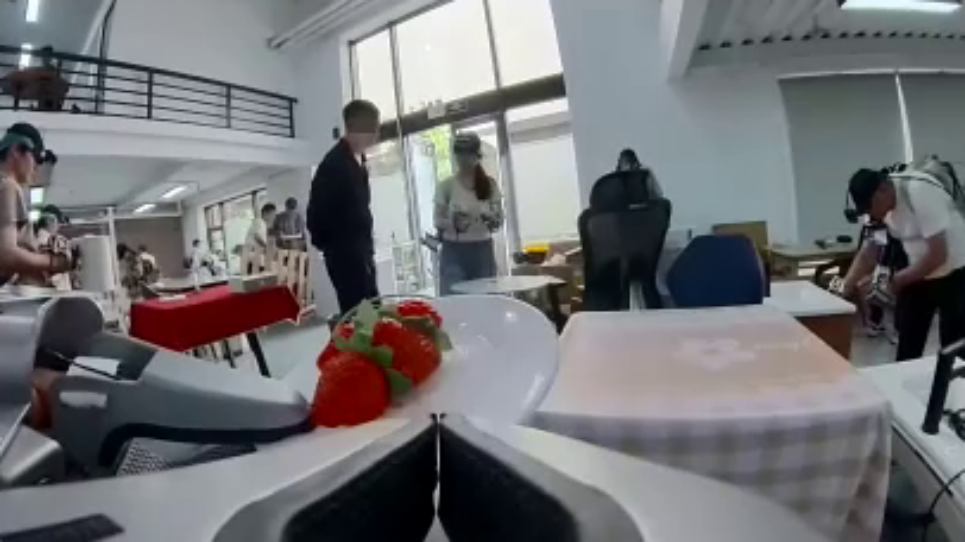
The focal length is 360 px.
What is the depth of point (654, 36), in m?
3.47
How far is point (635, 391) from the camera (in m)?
0.57
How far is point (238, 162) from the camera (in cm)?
494.4
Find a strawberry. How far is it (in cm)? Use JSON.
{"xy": [417, 357], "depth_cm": 15.9}
